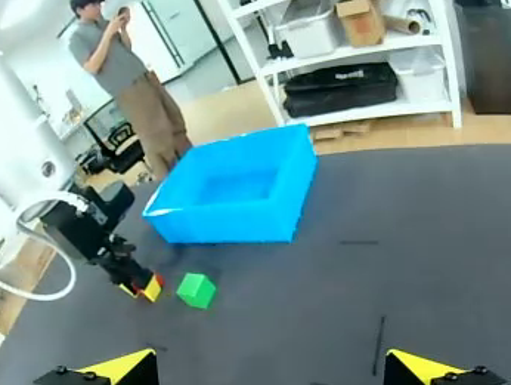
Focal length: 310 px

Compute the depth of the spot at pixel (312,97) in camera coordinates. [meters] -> Maybe 1.86m.
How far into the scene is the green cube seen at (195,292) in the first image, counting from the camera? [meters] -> Roughly 0.35m.
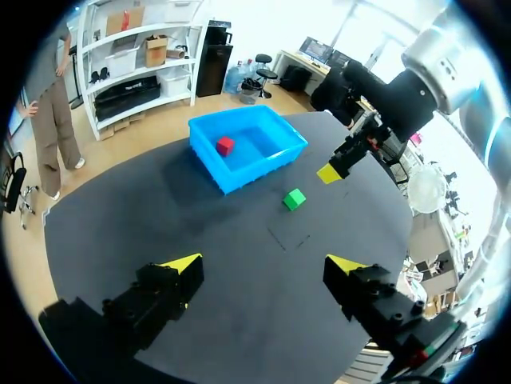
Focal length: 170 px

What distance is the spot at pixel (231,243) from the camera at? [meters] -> It's roughly 0.28m from the lens.
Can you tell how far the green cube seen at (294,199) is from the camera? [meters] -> 0.33m from the camera.
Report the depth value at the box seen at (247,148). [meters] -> I'd estimate 0.40m.
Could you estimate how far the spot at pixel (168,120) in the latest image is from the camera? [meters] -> Estimated at 1.31m.
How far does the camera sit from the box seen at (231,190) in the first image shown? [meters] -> The camera is 0.52m from the box seen at (231,190) in the first image shown.
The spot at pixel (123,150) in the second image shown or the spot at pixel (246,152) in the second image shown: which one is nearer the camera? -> Looks like the spot at pixel (246,152) in the second image shown.
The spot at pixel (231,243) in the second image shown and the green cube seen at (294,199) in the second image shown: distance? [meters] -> 0.15m or so.
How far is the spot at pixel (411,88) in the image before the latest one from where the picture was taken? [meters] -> Approximately 1.54m.
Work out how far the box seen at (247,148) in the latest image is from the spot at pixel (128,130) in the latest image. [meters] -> About 1.48m, straight-line.
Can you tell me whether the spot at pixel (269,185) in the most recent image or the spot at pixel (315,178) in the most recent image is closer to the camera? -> The spot at pixel (269,185) in the most recent image is closer.
